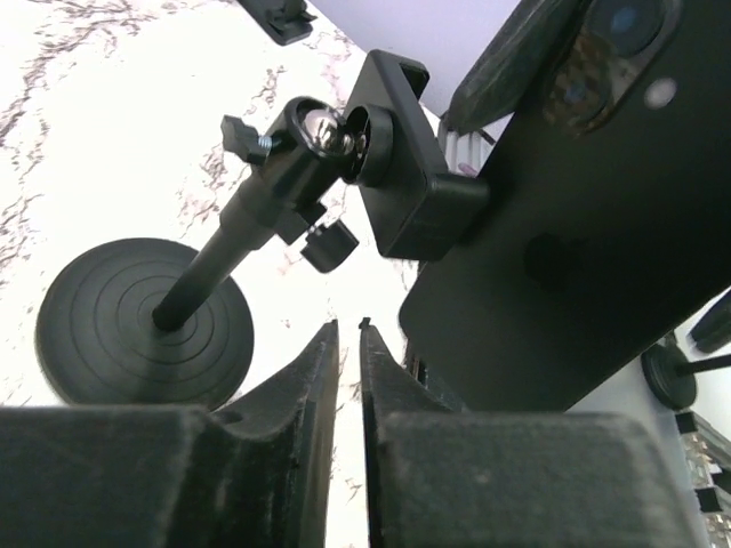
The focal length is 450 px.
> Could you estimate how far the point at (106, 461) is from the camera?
0.031 m
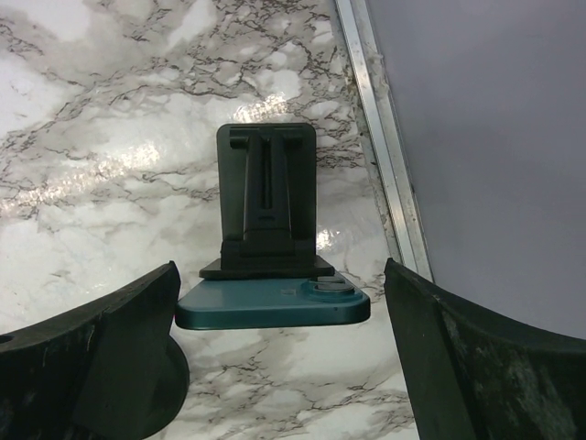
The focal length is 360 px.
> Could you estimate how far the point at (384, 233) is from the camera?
0.284 m
